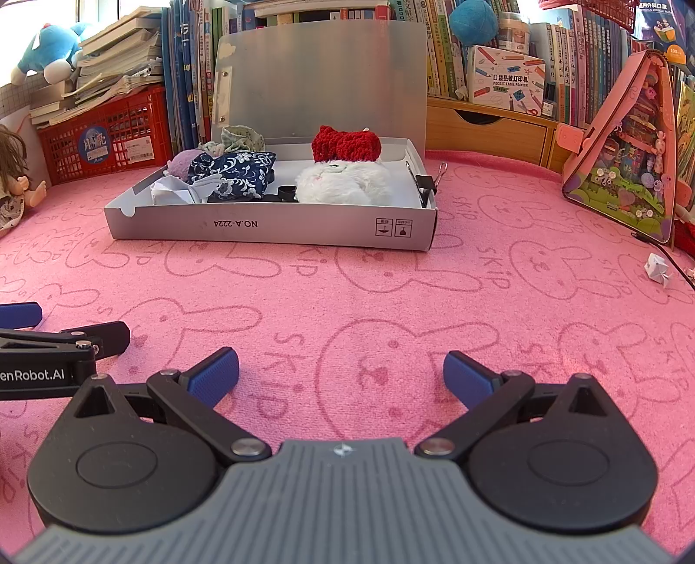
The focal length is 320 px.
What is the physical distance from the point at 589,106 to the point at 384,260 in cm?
50.7

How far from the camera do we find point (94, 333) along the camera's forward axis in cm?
13.3

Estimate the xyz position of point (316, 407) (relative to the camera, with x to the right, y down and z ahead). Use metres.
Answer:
(-0.012, 0.060, 0.140)

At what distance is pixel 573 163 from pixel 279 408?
18.05 inches

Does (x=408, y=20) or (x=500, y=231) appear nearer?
(x=500, y=231)

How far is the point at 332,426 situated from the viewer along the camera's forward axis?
5.22 inches

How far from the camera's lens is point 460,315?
0.621 feet

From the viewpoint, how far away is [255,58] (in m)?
0.395

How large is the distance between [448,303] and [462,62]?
0.449m

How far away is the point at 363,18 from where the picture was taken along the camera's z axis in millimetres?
373

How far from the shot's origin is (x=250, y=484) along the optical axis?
4.5 cm

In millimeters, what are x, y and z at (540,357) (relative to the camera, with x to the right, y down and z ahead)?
(114, 47, 159)

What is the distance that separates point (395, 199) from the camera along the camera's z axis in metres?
0.284

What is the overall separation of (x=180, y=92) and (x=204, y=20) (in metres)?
0.131

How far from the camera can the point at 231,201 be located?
0.299 metres

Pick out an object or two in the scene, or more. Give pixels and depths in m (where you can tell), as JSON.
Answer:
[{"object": "white fluffy plush", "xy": [342, 185], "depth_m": 0.252}, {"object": "red knitted bow", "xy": [345, 143], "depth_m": 0.302}, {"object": "pink triangular toy house", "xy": [625, 152]}, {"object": "small folded white paper", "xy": [658, 269]}, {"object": "navy floral pouch", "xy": [236, 176], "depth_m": 0.301}]

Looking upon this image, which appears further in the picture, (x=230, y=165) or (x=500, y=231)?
(x=230, y=165)

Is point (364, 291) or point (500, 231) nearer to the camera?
point (364, 291)
